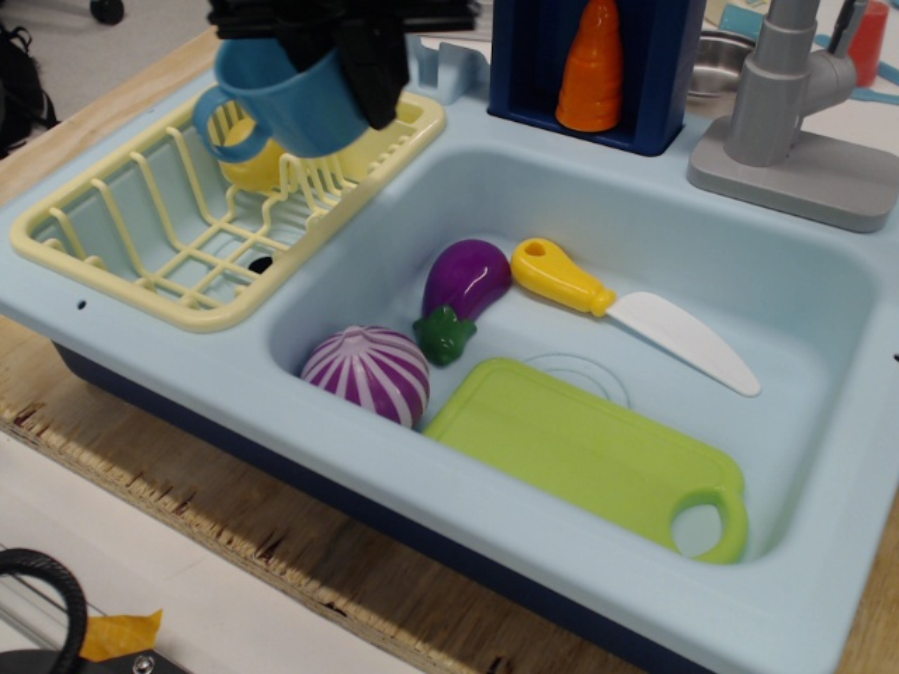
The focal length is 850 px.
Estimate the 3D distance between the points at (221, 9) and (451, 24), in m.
0.090
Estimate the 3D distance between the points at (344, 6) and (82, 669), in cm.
23.6
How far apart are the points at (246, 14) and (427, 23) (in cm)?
7.1
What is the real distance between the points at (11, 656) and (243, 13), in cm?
23.3
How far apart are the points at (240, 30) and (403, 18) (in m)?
0.068
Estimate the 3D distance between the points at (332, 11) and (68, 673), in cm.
23.5
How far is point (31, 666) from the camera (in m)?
0.269
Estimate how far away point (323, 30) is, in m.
0.308
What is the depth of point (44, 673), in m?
0.267
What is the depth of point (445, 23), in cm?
29.0
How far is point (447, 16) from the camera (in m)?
0.287
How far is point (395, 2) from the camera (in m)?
0.294
